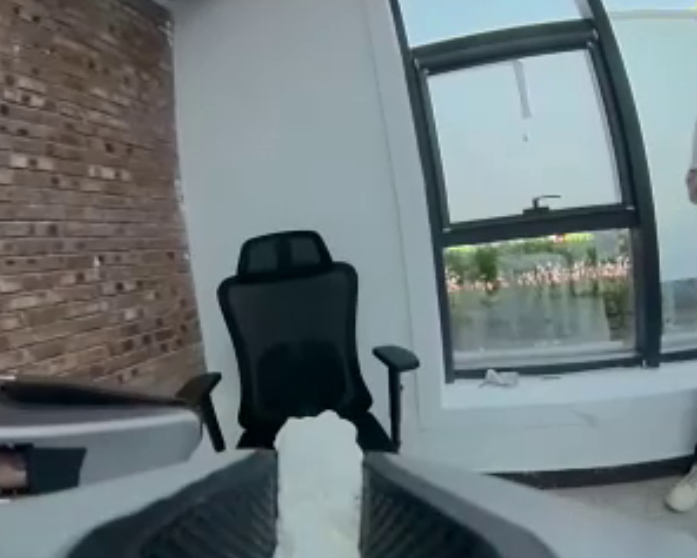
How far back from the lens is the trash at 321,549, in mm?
Approximately 98mm.

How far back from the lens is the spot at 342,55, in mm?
Approximately 1351mm.

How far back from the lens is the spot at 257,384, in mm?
Approximately 1222mm.

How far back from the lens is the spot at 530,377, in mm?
Approximately 1497mm.

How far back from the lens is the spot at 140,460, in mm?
Approximately 123mm.

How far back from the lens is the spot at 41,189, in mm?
Approximately 959mm.

